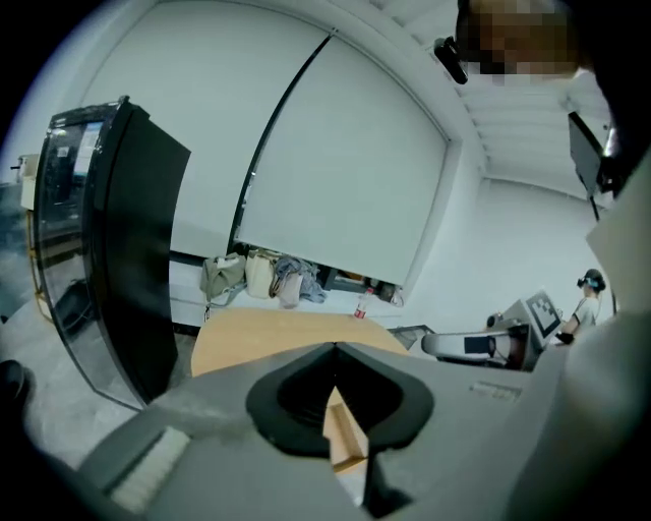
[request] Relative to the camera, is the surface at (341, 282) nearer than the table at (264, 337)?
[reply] No
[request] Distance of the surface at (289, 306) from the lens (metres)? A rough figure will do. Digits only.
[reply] 0.93
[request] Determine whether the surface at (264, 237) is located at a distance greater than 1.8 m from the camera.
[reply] No
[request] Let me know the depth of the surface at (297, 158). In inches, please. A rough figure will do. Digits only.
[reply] 36
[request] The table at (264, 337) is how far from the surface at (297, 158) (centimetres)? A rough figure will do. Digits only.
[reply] 106
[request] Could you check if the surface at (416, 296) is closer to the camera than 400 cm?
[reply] Yes
